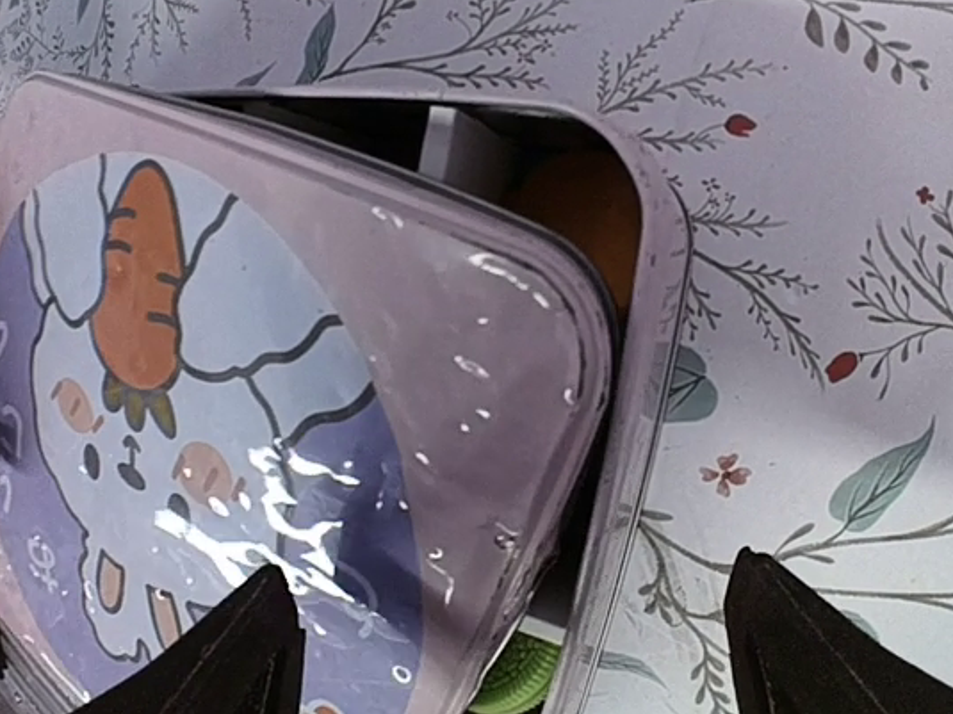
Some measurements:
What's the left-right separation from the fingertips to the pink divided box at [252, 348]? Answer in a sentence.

Lining my fingers up with the pink divided box at [252, 348] takes a sideways move of 4.7 cm to the left.

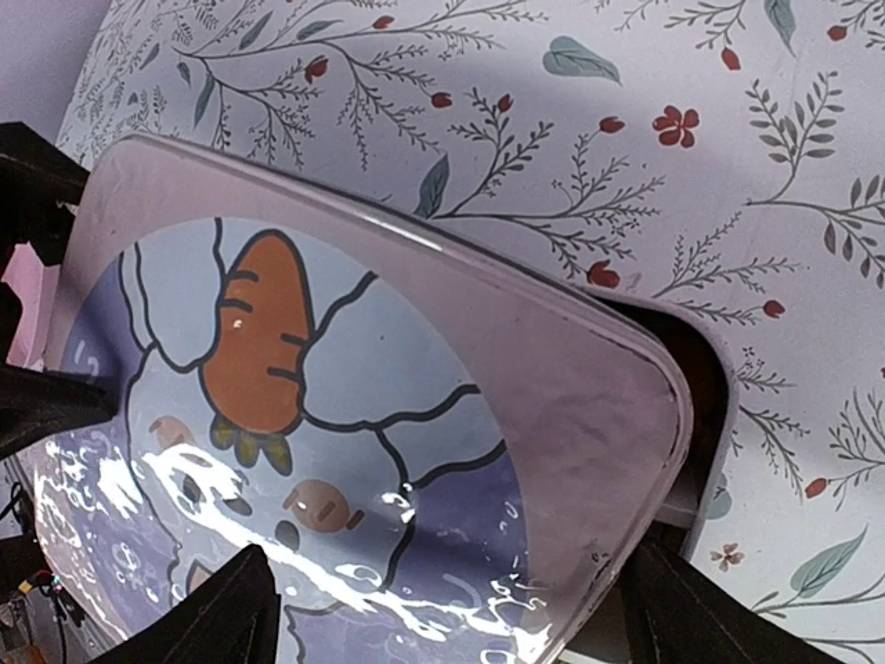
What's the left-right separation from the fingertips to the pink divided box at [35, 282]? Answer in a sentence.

Lining my fingers up with the pink divided box at [35, 282] takes a sideways move of 37.1 cm to the left.

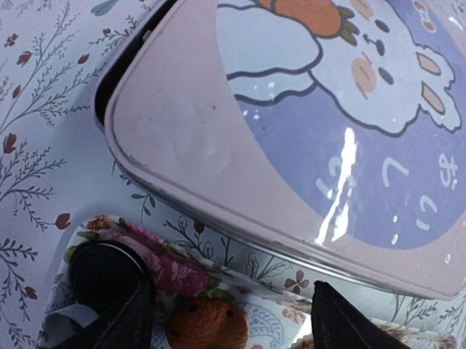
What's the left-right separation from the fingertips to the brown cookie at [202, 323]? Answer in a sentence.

Lining my fingers up with the brown cookie at [202, 323] takes a sideways move of 1.5 cm to the left.

